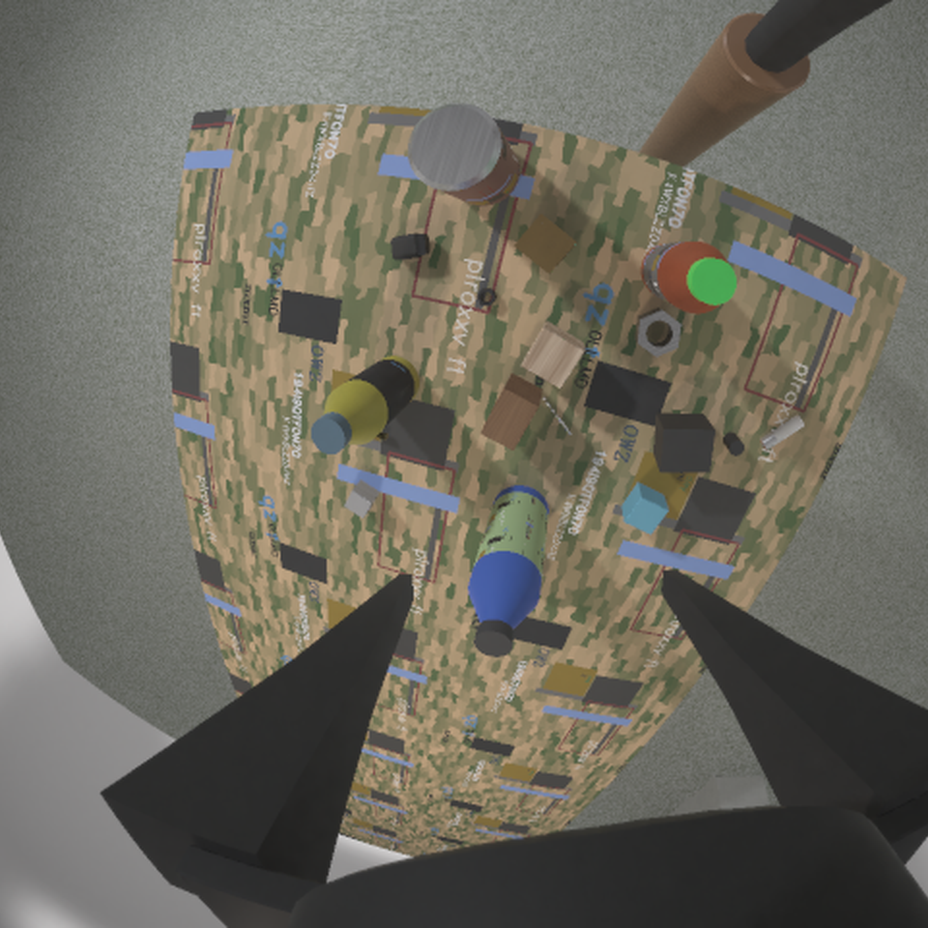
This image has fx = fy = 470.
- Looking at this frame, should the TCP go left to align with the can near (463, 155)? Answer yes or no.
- yes
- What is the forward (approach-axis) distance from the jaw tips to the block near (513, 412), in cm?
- I'd say 26.8 centimetres.
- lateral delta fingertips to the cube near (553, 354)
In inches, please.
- 1.1 inches right, more or less.
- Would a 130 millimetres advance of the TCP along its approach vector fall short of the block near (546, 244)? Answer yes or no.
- yes
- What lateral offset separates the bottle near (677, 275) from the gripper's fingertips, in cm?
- Close to 10.3 centimetres right.
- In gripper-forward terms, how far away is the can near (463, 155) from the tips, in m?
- The can near (463, 155): 0.152 metres.
